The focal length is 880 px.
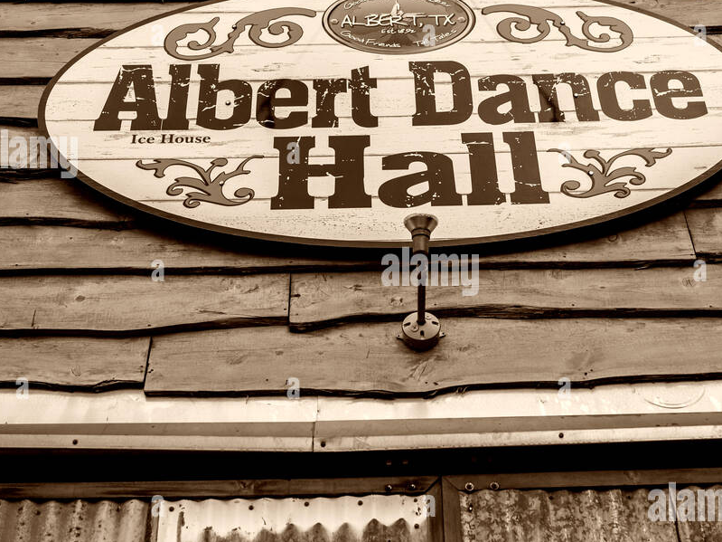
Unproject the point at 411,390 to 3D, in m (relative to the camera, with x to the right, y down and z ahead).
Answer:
(0.15, 0.36, 2.64)

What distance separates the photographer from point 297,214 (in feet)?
9.95

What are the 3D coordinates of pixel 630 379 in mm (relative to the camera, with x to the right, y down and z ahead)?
(822, 330, 2632)

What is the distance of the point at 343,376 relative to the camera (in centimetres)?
270

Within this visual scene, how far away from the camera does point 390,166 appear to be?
10.4 ft

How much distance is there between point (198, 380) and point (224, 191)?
72cm

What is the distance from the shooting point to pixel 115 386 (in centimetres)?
272

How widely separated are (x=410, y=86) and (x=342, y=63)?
0.99ft

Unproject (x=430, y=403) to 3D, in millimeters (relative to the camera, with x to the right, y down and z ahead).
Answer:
(209, 395, 2620)

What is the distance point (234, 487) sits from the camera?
252 centimetres

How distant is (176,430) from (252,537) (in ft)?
1.28

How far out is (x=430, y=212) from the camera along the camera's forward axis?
2996 millimetres

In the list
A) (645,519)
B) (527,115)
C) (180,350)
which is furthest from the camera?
(527,115)

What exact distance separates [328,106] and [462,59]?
1.89ft

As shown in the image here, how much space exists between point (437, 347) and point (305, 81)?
4.22ft

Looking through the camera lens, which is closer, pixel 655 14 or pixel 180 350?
pixel 180 350

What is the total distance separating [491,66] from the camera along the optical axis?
3478 mm

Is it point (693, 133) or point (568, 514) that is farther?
point (693, 133)

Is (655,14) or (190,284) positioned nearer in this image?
(190,284)

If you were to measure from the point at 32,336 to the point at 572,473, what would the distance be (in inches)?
67.9

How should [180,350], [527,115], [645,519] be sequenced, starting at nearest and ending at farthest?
[645,519] → [180,350] → [527,115]

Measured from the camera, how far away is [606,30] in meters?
3.58

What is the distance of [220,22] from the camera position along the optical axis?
370 cm
